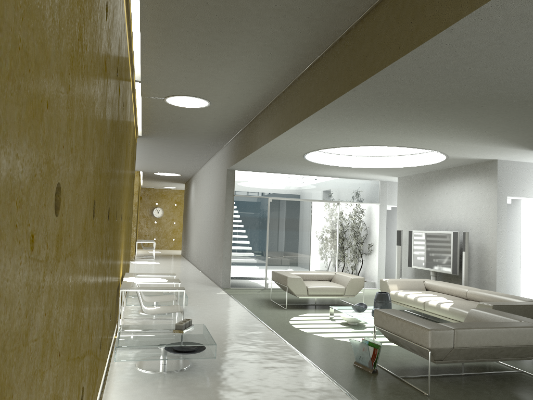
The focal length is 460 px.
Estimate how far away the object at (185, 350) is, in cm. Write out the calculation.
Edges: (165, 350), (205, 349)
Actual span ≈ 38.5 cm
Span in pixels = √((205 − 165)² + (350 − 349)²) = 40 px
Depth = focal length × actual span ÷ span in pixels = 460 × 38.5 ÷ 40 = 442.8 cm
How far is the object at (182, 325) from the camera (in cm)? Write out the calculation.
Edges: (173, 332), (192, 320)
Actual span ≈ 23.1 cm
Span in pixels = √((192 − 173)² + (332 − 320)²) = 22 px
Depth = focal length × actual span ÷ span in pixels = 460 × 23.1 ÷ 22 = 483.0 cm
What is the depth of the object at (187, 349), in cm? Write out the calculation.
Edges: (173, 351), (199, 350)
Actual span ≈ 25.1 cm
Span in pixels = √((199 − 173)² + (351 − 350)²) = 26 px
Depth = focal length × actual span ÷ span in pixels = 460 × 25.1 ÷ 26 = 444.1 cm
